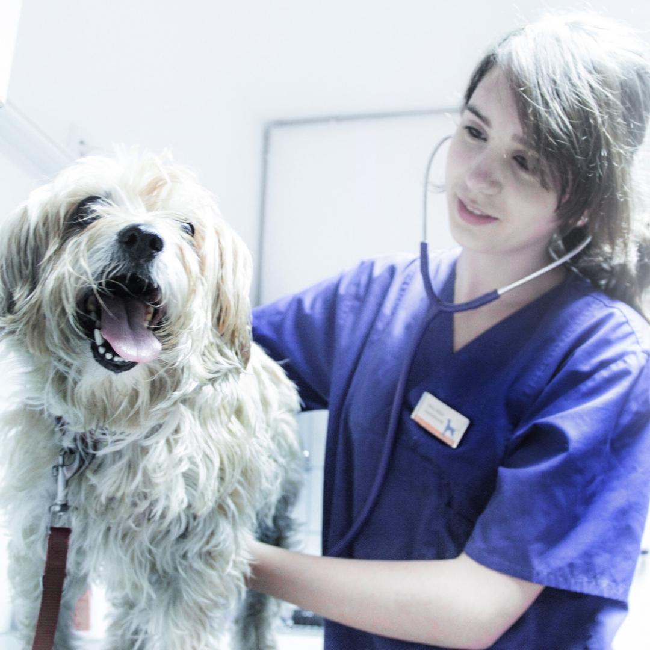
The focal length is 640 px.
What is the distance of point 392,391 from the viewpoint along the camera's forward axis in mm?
1030

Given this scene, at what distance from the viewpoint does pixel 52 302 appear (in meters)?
0.73

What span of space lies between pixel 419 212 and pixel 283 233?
1.18ft

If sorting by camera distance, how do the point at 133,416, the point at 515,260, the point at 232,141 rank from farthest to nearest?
the point at 232,141, the point at 515,260, the point at 133,416

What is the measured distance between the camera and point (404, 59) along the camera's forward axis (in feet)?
4.94

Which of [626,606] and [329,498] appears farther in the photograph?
[329,498]

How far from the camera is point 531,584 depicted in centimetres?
85

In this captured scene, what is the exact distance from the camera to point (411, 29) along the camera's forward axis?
1457 millimetres

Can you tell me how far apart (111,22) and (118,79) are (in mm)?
90

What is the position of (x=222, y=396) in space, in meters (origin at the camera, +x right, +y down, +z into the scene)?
(-0.14, 0.10, 0.87)

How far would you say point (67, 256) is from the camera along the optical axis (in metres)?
0.73

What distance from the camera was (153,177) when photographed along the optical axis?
2.75 feet

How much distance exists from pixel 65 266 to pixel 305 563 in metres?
0.54

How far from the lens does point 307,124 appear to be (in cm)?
154

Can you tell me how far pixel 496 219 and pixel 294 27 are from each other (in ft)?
2.44

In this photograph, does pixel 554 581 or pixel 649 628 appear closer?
pixel 554 581

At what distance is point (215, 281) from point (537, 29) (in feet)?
1.94

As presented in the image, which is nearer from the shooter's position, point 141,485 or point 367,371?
point 141,485

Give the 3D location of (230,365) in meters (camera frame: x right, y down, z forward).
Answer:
(-0.12, 0.05, 0.83)

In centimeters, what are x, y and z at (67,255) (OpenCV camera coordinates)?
(-29, -8, 73)

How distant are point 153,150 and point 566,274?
710 mm

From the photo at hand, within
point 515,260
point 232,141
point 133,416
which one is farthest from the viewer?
point 232,141

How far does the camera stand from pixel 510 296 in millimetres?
1042
